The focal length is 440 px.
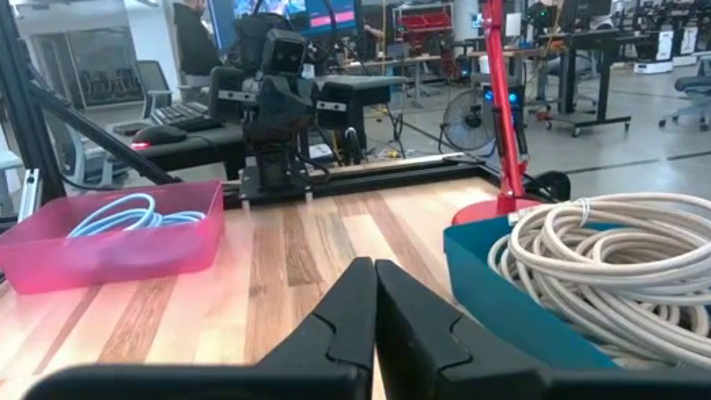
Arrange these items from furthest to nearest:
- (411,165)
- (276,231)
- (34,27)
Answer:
1. (34,27)
2. (411,165)
3. (276,231)

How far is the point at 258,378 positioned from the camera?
1.37 inches

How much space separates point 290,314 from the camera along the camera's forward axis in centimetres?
43.6

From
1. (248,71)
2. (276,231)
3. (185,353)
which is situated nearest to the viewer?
(185,353)

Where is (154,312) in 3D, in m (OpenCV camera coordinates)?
(-0.213, 0.118, 0.453)

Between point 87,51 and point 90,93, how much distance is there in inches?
16.07

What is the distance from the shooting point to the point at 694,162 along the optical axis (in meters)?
3.600

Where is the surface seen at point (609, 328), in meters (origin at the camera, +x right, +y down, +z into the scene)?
(0.171, 0.087, 0.305)

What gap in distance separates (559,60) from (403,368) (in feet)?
18.940

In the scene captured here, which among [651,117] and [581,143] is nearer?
[581,143]

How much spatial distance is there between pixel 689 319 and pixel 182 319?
43.8 cm

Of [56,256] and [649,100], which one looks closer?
[56,256]

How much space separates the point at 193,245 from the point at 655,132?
5.121m

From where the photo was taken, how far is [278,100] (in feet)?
1.740

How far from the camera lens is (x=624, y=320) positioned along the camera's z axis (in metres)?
0.295

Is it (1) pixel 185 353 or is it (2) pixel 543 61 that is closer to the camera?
(1) pixel 185 353

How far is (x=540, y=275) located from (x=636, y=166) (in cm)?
388.8

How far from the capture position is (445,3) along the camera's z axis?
484.8cm

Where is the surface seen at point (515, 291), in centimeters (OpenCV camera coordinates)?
(11.8, 6.8, 33.1)

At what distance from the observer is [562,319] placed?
13.19 inches

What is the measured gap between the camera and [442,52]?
5017 mm

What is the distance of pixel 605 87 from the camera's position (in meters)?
4.874

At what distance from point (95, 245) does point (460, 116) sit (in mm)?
4418
